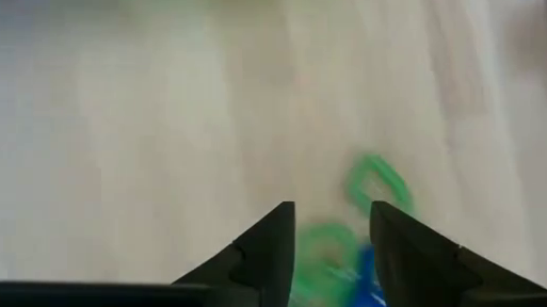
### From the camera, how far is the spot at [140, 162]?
0.229 m.

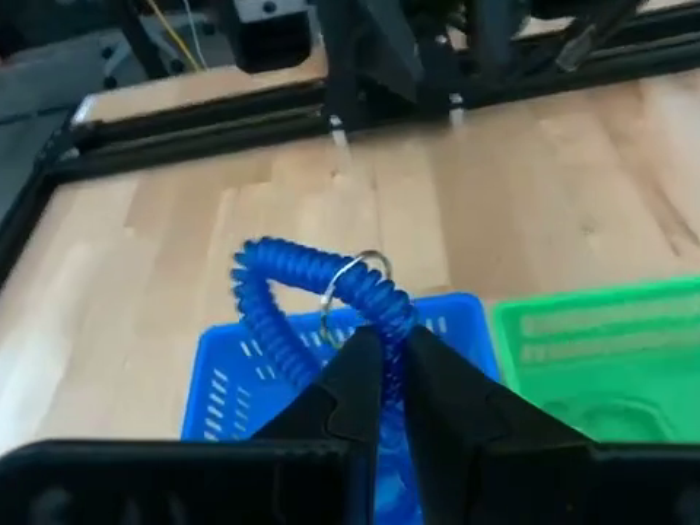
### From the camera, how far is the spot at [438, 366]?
0.082 m.

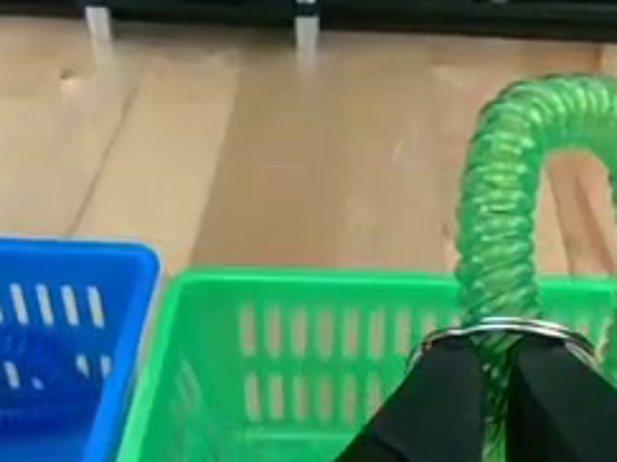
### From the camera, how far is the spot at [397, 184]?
0.338 m.

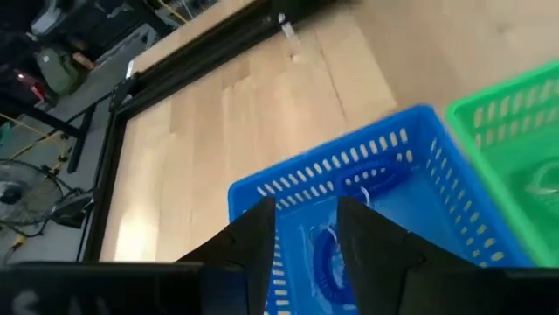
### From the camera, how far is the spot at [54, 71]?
2.974 m.

